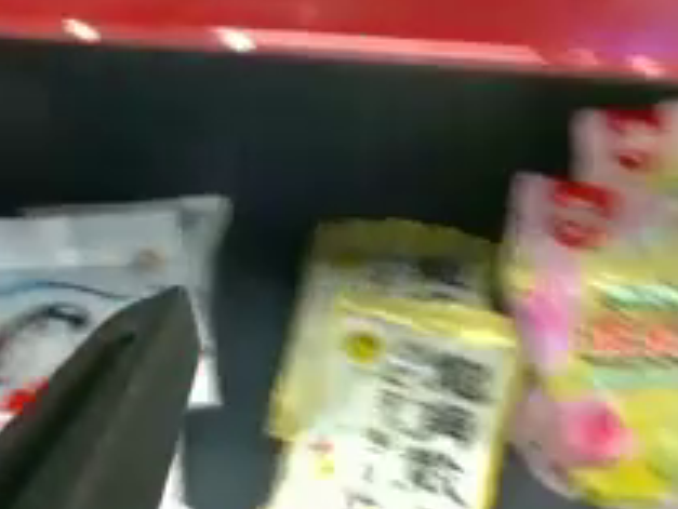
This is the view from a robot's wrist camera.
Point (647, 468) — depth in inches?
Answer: Approximately 23.7 inches
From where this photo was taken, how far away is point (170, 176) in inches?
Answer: Approximately 31.7 inches
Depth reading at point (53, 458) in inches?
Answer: Approximately 3.9 inches
